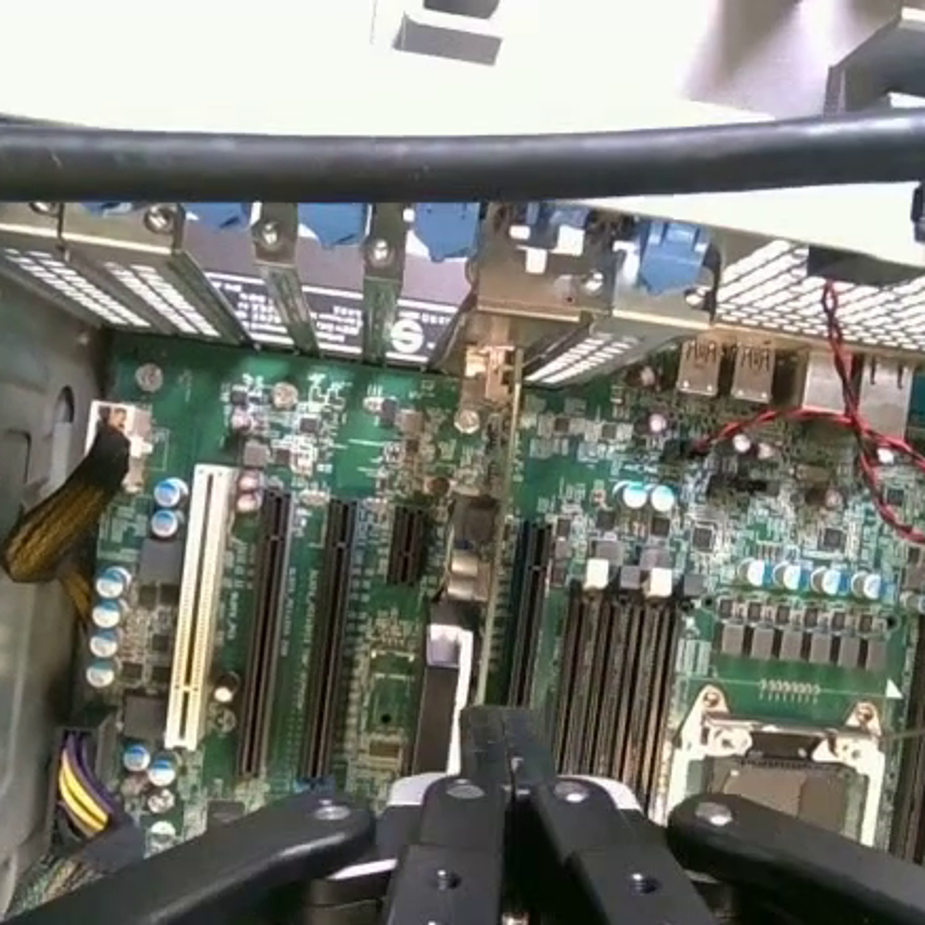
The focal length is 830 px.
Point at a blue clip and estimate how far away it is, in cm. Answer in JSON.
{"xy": [674, 248], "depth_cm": 14.6}
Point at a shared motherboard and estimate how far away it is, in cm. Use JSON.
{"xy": [345, 550], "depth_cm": 25.7}
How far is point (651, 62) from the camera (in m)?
0.282
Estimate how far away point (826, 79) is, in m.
0.289
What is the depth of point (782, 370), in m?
0.264
